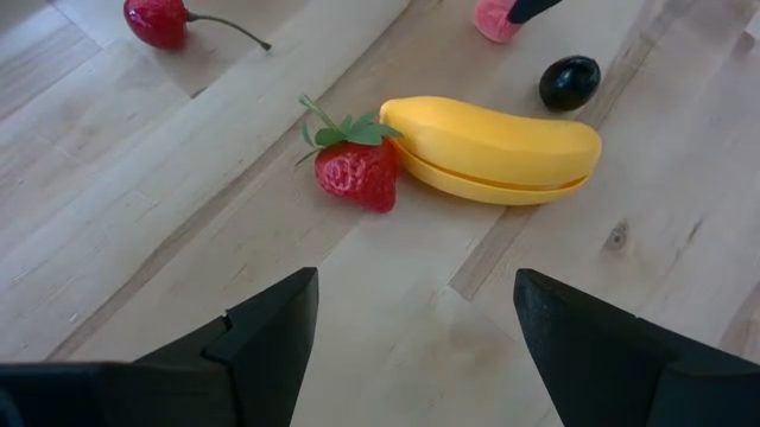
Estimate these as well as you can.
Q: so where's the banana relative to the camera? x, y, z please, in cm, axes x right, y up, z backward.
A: (4.0, 2.2, -14.1)
